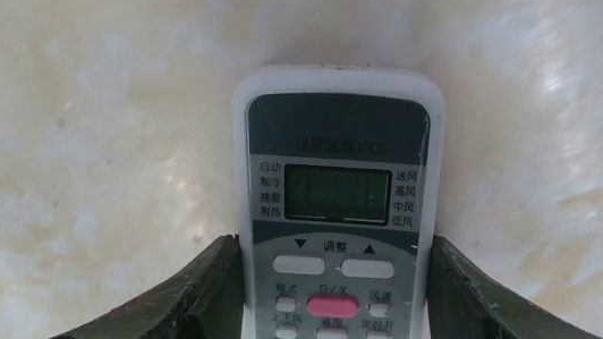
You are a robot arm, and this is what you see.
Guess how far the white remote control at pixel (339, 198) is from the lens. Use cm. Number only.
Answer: 12.8
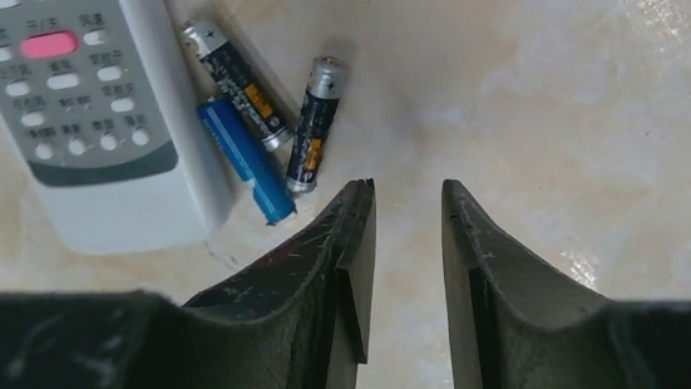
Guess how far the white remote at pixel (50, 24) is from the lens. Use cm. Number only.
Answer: 13.9
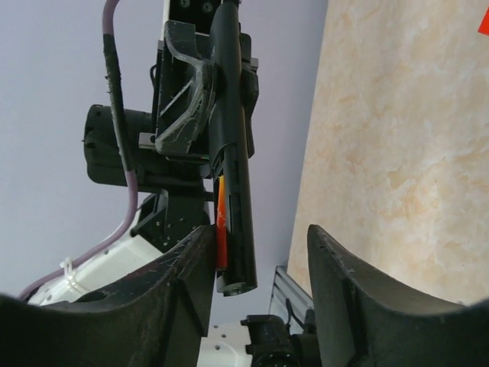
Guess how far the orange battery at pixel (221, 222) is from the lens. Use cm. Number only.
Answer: 14.0
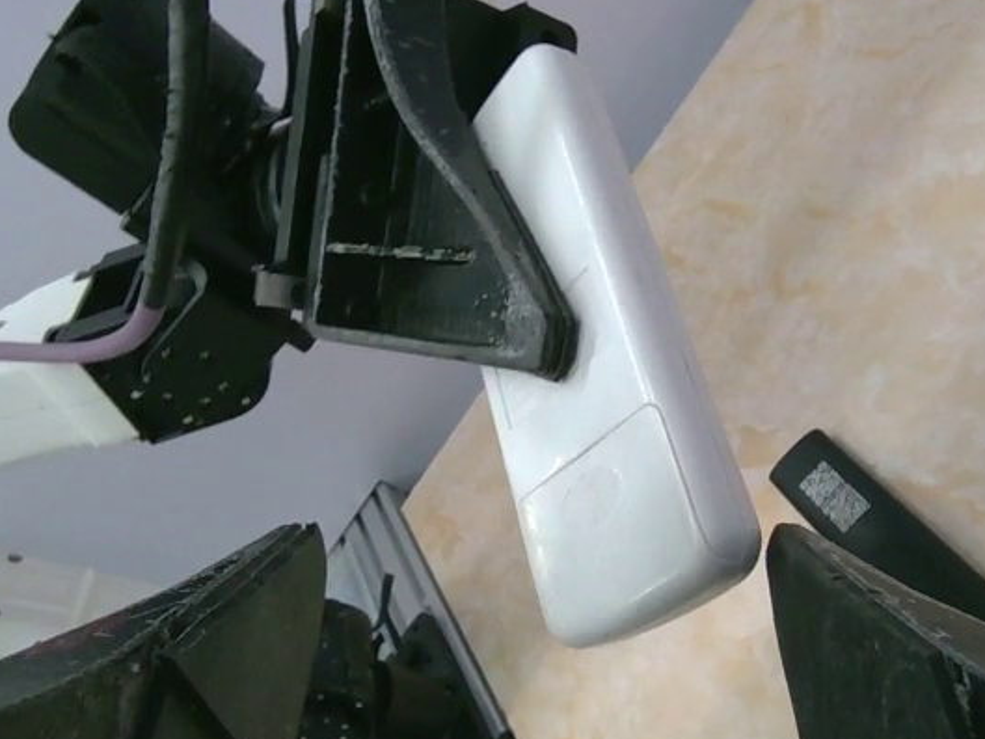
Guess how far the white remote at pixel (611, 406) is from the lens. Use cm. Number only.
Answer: 15.8
